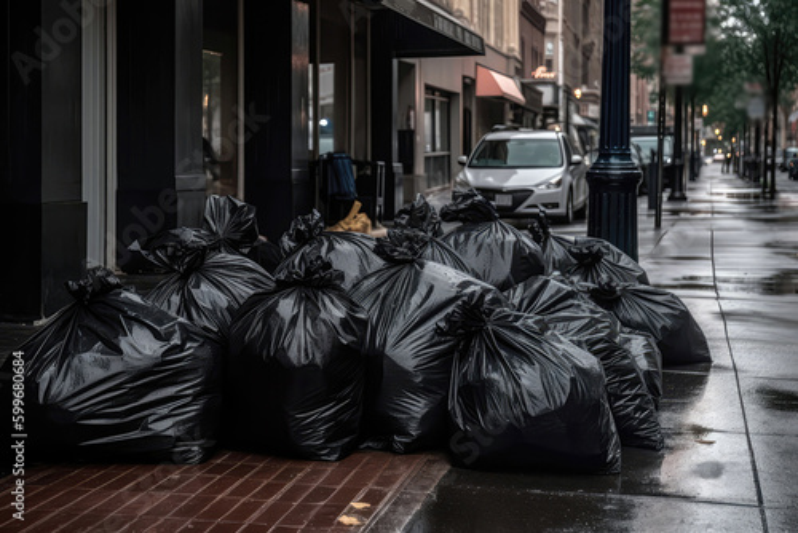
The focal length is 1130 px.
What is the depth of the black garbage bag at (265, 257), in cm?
672.5
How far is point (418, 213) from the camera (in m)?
6.379
